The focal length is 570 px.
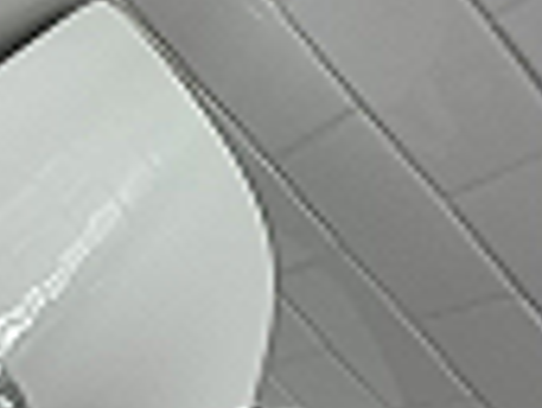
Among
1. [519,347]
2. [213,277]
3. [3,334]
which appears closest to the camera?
[3,334]

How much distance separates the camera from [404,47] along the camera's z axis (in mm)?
336

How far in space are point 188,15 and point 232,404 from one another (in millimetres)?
241

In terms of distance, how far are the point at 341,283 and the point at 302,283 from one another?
0.031 metres

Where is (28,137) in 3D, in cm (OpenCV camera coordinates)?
(-11.3, -3.2, 25.4)

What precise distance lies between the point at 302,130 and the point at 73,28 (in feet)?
0.528

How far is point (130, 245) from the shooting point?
269 millimetres

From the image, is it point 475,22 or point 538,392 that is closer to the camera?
point 475,22

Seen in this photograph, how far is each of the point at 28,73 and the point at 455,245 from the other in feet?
0.928

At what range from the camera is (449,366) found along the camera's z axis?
17.95 inches

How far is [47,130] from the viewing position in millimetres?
263

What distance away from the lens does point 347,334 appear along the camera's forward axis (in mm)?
478

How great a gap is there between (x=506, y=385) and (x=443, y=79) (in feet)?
0.785

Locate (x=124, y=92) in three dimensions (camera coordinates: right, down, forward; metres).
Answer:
(-0.081, -0.062, 0.308)

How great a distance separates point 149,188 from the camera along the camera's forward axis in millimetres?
292

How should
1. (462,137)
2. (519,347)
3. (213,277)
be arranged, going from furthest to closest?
(519,347)
(462,137)
(213,277)

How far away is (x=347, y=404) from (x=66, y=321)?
35.6 cm

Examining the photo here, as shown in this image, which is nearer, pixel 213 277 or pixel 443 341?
pixel 213 277

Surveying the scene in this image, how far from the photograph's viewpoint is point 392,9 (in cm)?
32.6

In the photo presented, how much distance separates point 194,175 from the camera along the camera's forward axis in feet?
1.043

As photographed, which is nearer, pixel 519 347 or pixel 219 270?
pixel 219 270

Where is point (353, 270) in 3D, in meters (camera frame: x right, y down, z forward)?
(0.059, 0.049, 0.438)

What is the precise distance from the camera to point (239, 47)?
0.369 meters
